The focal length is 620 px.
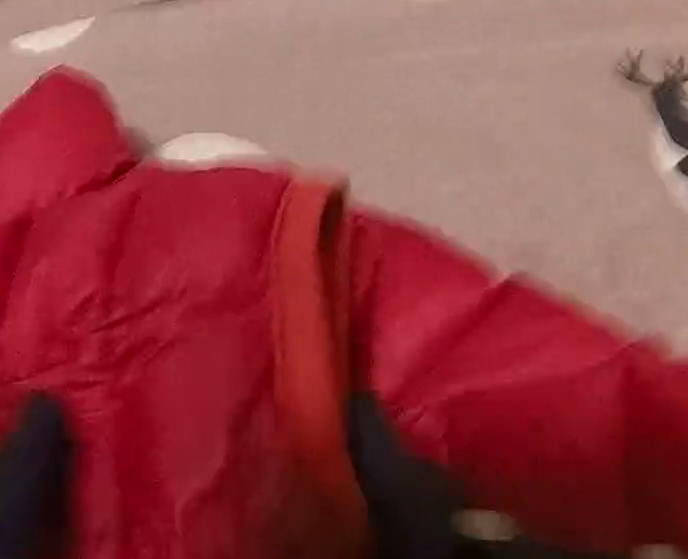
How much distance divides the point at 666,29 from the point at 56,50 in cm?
29.9

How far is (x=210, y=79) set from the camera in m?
0.241

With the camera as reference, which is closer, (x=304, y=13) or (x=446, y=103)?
(x=446, y=103)

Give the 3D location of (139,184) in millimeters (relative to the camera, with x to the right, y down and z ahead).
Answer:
(-58, -27, 169)

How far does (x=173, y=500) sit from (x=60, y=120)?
13.4 centimetres

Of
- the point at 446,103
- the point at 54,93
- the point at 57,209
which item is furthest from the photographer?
the point at 446,103

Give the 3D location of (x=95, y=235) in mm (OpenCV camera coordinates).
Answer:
(-66, -12, 154)

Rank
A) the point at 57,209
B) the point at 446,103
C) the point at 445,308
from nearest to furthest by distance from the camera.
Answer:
1. the point at 445,308
2. the point at 57,209
3. the point at 446,103

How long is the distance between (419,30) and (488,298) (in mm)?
149

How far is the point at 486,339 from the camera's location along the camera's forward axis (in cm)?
13.2

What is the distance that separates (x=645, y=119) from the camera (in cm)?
19.9

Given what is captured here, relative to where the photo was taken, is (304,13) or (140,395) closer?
(140,395)

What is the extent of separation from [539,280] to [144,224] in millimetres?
108

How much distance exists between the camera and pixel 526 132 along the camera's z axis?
201 mm

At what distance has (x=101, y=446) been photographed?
116 mm

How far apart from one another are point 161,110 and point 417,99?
0.101 m

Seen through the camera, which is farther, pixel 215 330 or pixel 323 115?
pixel 323 115

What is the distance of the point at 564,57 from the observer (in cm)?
22.4

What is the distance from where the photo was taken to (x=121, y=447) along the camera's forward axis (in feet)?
0.379

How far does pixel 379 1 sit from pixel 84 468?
0.232 metres

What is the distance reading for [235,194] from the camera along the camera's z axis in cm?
16.2

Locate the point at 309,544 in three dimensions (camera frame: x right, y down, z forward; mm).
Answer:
(-4, 47, 102)

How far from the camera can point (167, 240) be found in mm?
151
